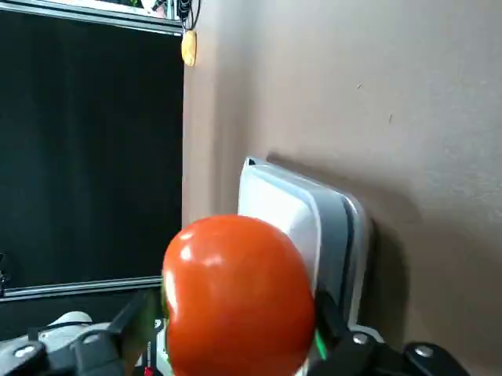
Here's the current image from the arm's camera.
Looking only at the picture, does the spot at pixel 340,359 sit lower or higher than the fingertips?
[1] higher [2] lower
[2] lower
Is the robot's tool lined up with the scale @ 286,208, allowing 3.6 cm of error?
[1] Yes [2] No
[2] No
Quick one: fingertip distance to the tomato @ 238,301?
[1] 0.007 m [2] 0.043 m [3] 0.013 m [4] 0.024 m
[2] 0.043 m
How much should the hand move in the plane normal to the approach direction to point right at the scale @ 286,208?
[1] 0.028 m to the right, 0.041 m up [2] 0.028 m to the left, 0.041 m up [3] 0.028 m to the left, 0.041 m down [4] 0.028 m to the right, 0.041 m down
[1] 0.028 m to the right, 0.041 m up
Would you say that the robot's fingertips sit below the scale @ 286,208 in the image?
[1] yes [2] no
[1] yes
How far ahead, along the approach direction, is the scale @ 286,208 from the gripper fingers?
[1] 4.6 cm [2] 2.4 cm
[2] 2.4 cm
